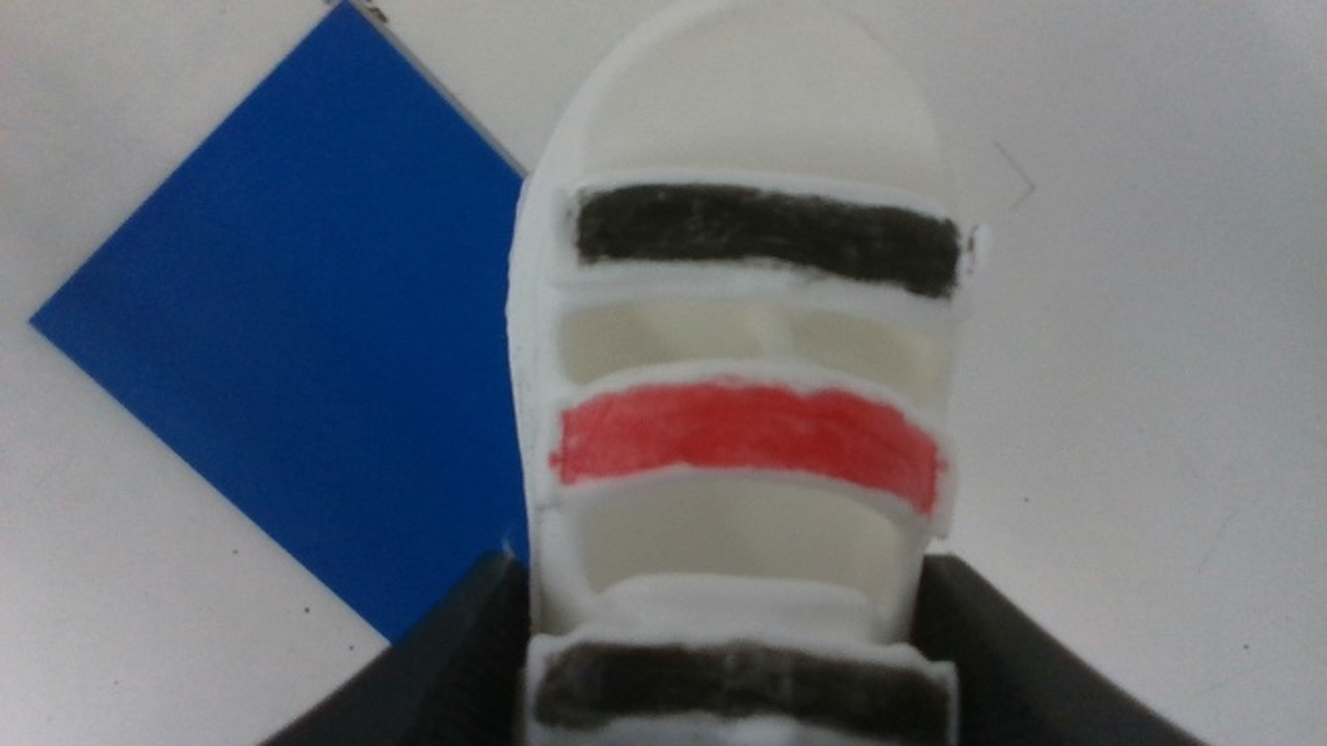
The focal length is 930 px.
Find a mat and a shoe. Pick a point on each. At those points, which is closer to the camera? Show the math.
Mat: at (314, 353), depth ≈ 21.5 cm
Shoe: at (745, 311), depth ≈ 8.9 cm
Comparison: 8.9 < 21.5
Closer: shoe
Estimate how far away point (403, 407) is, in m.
0.22
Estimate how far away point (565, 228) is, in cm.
9.1
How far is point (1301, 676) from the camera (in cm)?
24.3
